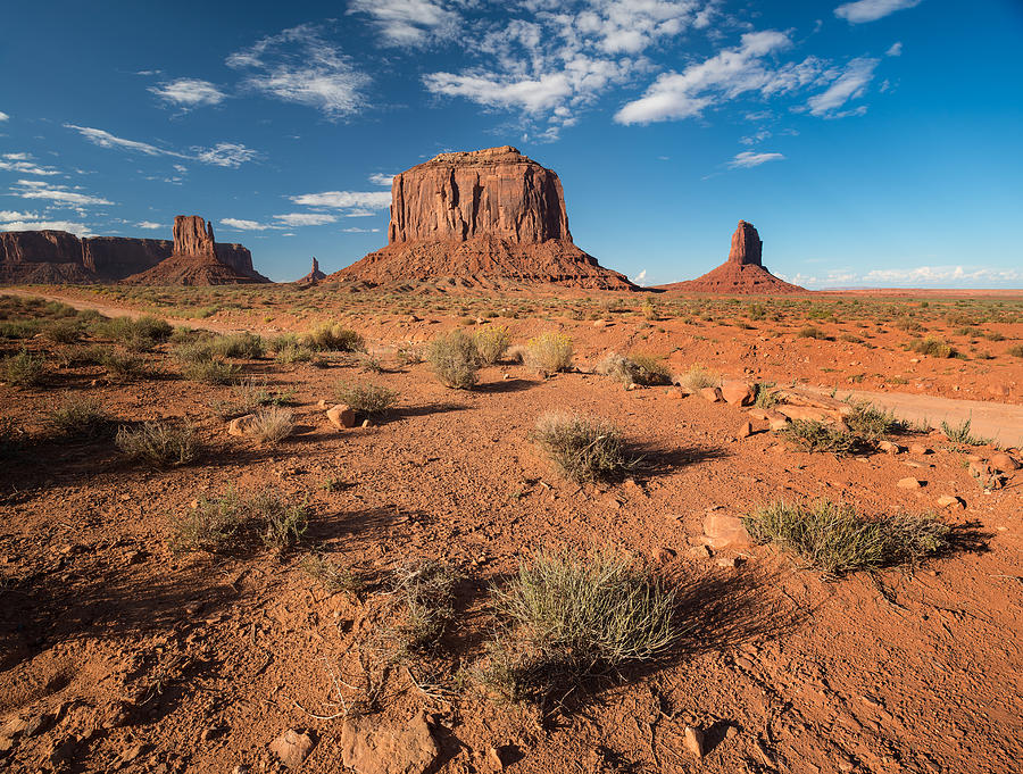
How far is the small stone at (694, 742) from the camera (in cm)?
212.1
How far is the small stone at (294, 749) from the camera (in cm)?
205.7
